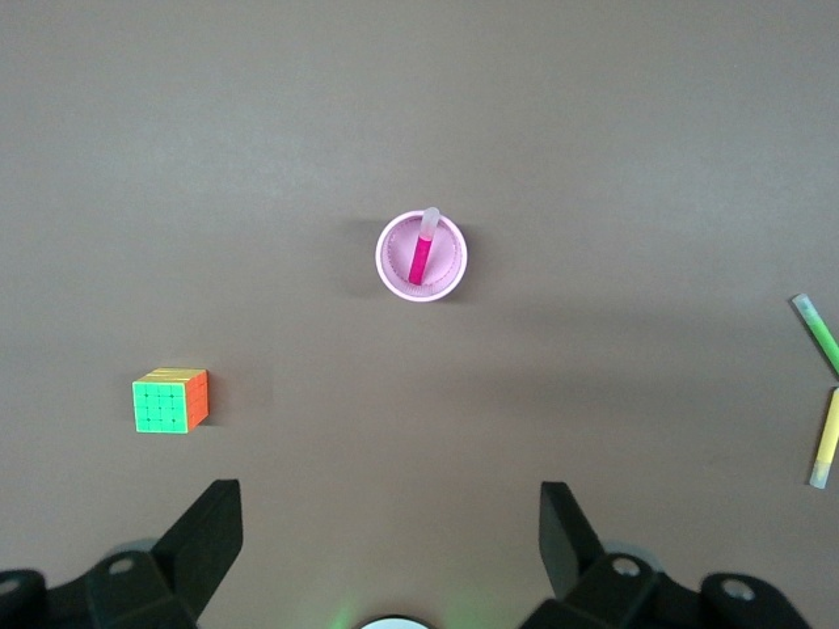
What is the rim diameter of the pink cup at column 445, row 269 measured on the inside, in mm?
82 mm
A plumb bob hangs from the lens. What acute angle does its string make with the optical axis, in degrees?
9 deg
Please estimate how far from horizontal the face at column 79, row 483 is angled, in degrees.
0 deg
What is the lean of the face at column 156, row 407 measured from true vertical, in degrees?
89 deg
